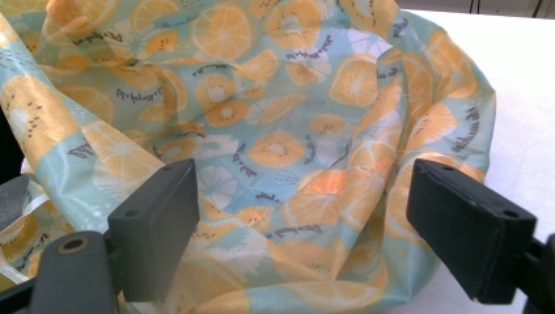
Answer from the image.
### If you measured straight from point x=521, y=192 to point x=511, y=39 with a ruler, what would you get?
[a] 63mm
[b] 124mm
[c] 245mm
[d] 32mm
[c] 245mm

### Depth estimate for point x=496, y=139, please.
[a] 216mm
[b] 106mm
[a] 216mm

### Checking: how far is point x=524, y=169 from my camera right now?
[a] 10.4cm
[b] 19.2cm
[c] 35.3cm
[b] 19.2cm

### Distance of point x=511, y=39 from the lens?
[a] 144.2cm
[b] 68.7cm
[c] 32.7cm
[c] 32.7cm

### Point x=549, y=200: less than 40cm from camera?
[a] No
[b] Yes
[b] Yes

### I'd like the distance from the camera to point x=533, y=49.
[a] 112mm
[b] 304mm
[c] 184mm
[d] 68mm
[b] 304mm

